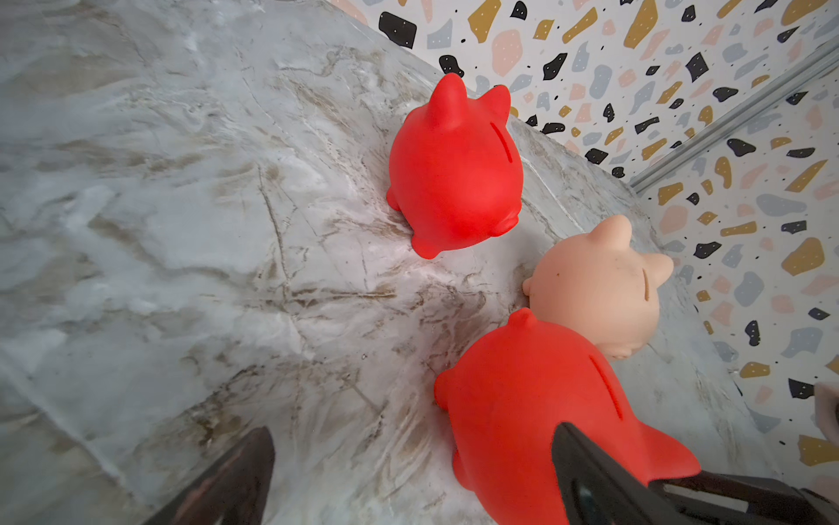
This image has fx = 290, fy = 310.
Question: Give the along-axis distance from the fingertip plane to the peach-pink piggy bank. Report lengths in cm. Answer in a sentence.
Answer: To be level with the peach-pink piggy bank, the gripper must still advance 14.8 cm.

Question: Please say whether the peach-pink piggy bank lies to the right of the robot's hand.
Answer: Yes

